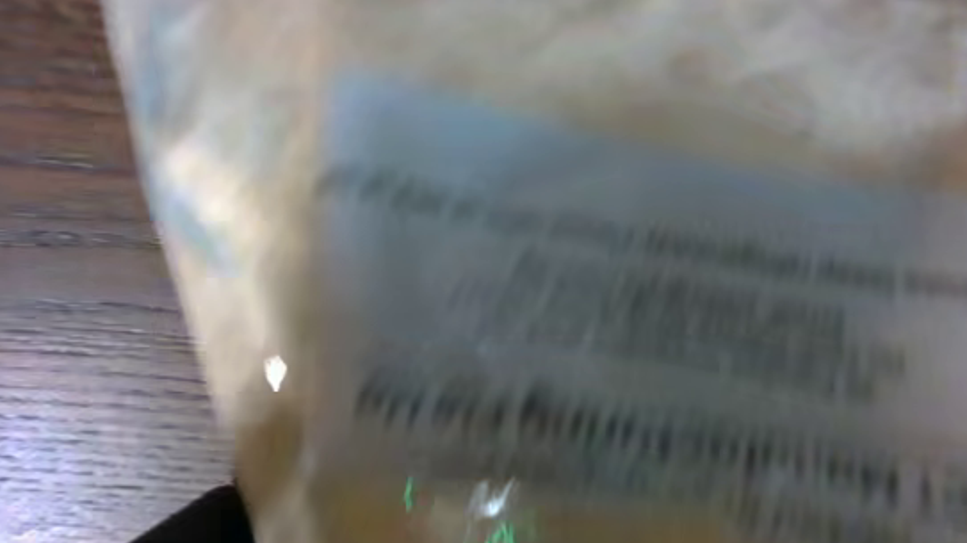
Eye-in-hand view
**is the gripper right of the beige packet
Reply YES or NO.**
NO.

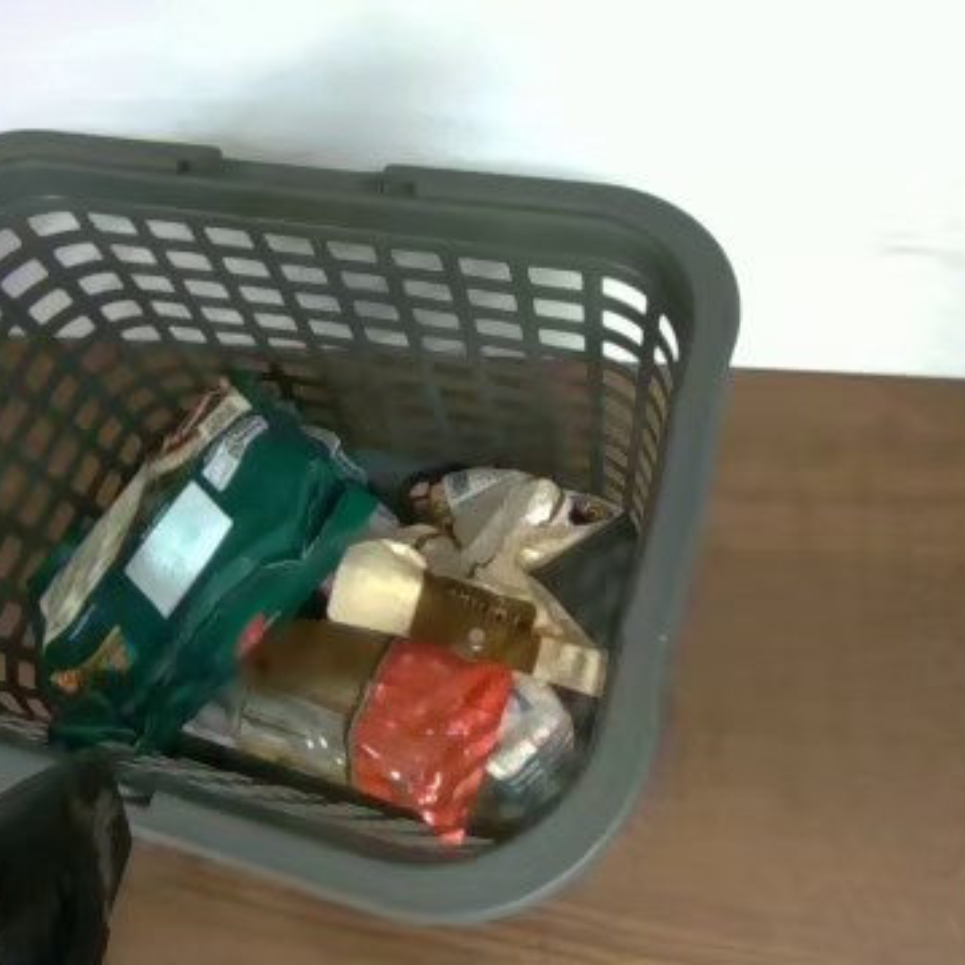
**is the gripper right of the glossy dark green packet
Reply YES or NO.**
YES.

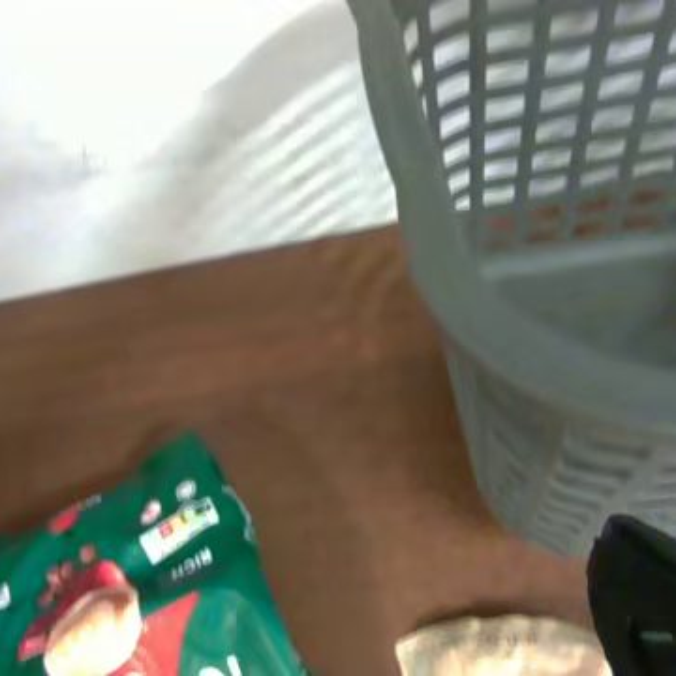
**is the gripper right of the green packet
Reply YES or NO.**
YES.

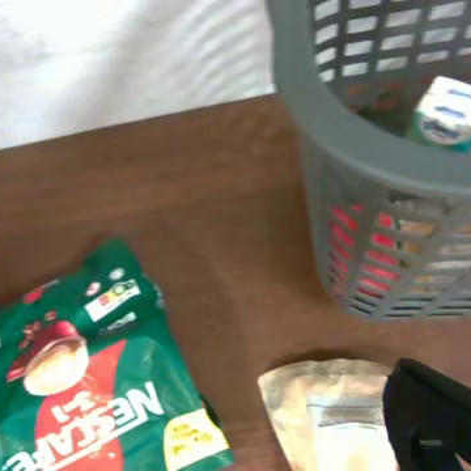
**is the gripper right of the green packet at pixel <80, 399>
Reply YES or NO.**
YES.

